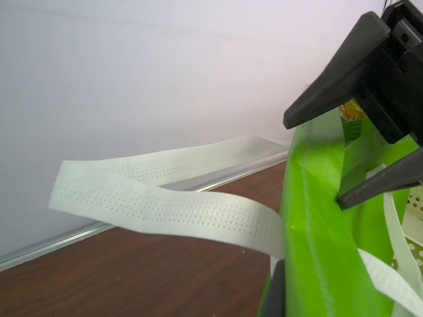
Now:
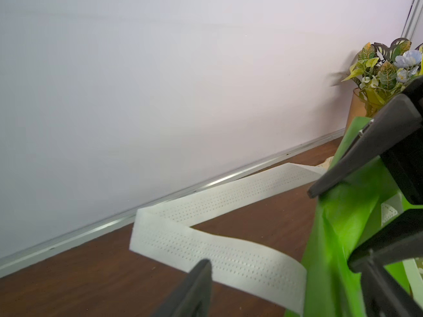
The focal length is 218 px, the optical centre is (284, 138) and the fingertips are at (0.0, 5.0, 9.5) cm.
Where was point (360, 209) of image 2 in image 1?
[329, 153]
